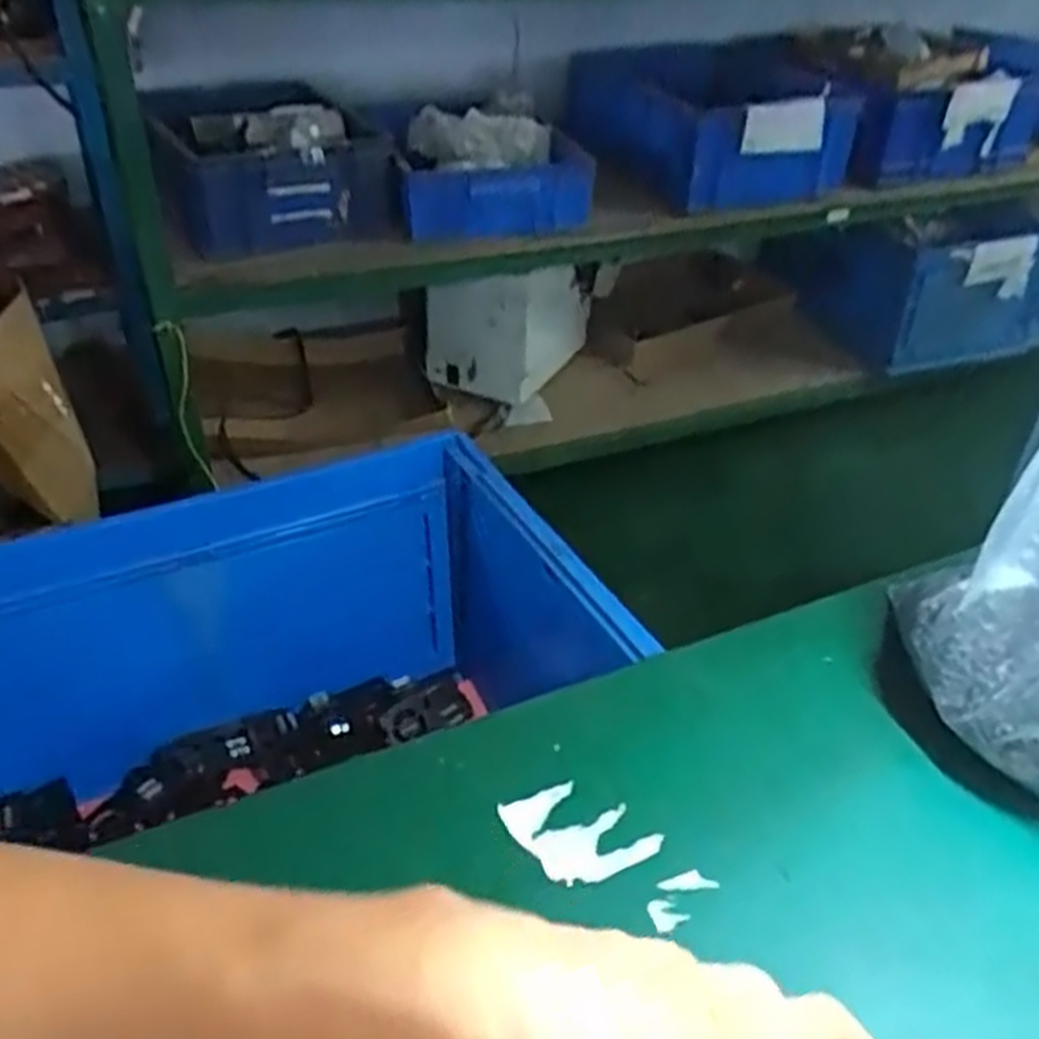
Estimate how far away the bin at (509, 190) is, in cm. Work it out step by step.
Edge pixels: (405, 219), (595, 169)
True span ≈ 31.4 cm
Apparent span = √((595 - 405)² + (219 - 169)²) = 196 px
Focal length ≈ 950 px
Depth = focal length × true span / apparent span = 950 × 31.4 / 196 = 152.2 cm
